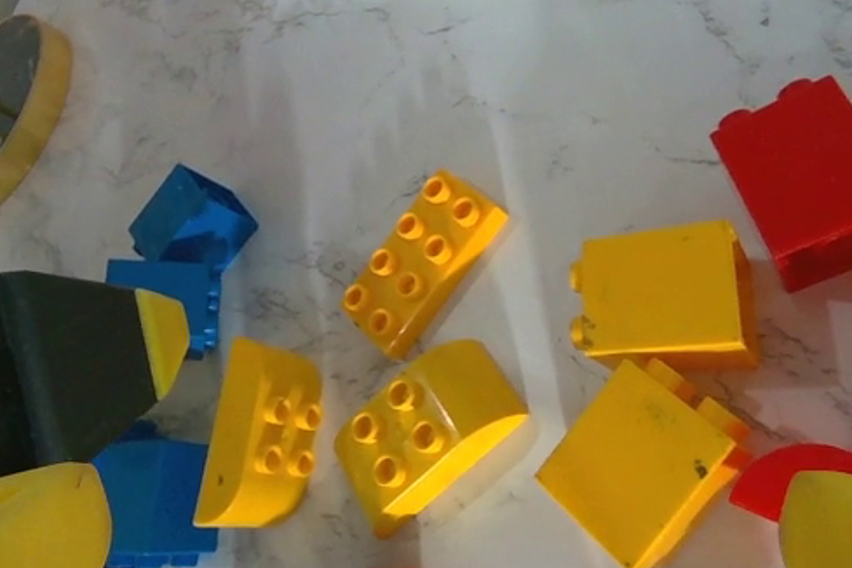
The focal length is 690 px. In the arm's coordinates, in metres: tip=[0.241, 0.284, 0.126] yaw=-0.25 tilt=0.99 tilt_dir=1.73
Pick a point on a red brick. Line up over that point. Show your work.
Red brick: at (812, 180)
Where the gripper would land: (630, 530)
Gap right in the image ≈ 0.053 m
Gap up in the image ≈ 0.074 m
Image right, in the arm's axes = (cos(yaw), sin(yaw)) = (cos(-0.25), sin(-0.25)) = (0.969, -0.247)
Image up, in the arm's axes = (-sin(yaw), cos(yaw)) = (0.247, 0.969)
Move = gap right × image right + gap up × image up = 0.053 × (0.969, -0.247) + 0.074 × (0.247, 0.969) = (0.070, 0.059) m
New position = tip + move = (0.241, 0.284) + (0.070, 0.059) = (0.311, 0.343) m
Distance to move = √(0.070² + 0.059²) = 0.092 m
Lined up before moving (within 0.02 m)? 0.092 ≥ 0.02, so no
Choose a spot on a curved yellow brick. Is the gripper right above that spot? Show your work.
Curved yellow brick: at (432, 436)
Where the gripper would land: (630, 530)
Gap right in the image ≈ -0.060 m
Gap up in the image ≈ 0.027 m
Image right, in the arm's axes = (cos(yaw), sin(yaw)) = (cos(-0.25), sin(-0.25)) = (0.969, -0.247)
Image up, in the arm's axes = (-sin(yaw), cos(yaw)) = (0.247, 0.969)
Move = gap right × image right + gap up × image up = -0.060 × (0.969, -0.247) + 0.027 × (0.247, 0.969) = (-0.051, 0.041) m
New position = tip + move = (0.241, 0.284) + (-0.051, 0.041) = (0.190, 0.325) m
Distance to move = √((-0.051)² + 0.041²) = 0.065 m
Lined up (within 0.02 m)? 0.065 ≥ 0.02, so no
